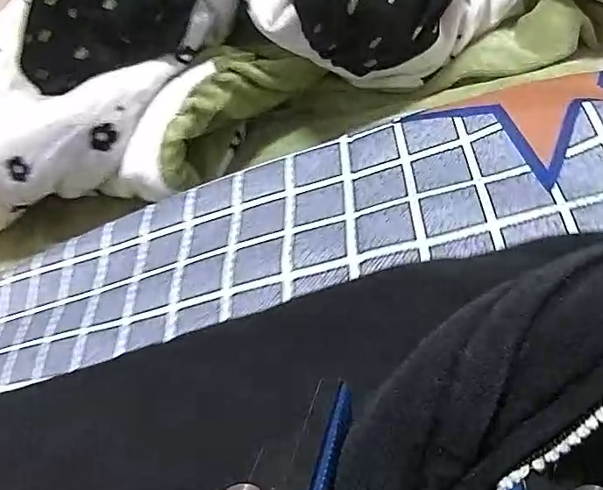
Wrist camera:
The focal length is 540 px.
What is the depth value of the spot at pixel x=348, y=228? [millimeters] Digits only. 339
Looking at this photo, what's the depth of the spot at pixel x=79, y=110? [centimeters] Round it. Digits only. 43
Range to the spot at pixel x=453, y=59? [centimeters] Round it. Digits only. 45
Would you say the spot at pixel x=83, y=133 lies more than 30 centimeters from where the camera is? Yes.
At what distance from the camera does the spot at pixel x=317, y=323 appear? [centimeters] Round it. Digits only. 28
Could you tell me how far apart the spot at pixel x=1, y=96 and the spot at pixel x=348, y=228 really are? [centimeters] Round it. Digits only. 36
